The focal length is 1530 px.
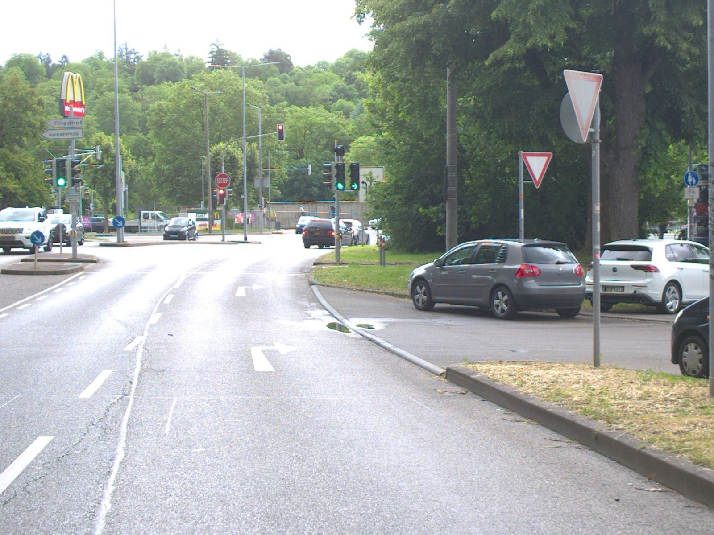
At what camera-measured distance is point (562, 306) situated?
91.8 ft

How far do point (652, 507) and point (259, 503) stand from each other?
2.39 m

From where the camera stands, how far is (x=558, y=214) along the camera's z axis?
5740 centimetres

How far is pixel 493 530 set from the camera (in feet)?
27.9

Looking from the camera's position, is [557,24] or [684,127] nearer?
[557,24]

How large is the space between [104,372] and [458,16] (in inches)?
801

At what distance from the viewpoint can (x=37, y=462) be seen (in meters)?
10.7

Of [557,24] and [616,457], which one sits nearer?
[616,457]

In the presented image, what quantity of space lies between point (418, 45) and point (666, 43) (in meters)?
6.32

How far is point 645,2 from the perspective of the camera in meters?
34.5

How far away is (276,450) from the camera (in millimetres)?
11563

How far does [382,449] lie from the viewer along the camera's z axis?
11680 mm

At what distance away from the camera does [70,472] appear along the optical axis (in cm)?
1029

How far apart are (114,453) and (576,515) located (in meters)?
3.83

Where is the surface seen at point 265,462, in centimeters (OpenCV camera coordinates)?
(-65, 139, 1098)

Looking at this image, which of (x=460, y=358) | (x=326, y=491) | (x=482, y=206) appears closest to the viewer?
(x=326, y=491)

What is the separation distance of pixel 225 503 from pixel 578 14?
25.6m

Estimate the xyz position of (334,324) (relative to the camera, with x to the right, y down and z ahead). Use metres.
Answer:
(-0.40, 1.01, 27.02)

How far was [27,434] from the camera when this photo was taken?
40.0 ft

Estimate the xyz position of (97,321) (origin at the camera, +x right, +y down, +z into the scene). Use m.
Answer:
(-4.49, 0.94, 26.50)

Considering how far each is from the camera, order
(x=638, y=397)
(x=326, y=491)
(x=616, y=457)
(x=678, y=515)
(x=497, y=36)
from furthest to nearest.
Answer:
(x=497, y=36), (x=638, y=397), (x=616, y=457), (x=326, y=491), (x=678, y=515)

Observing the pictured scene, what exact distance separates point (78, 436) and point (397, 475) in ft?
9.62

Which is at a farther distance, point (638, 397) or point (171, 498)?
point (638, 397)
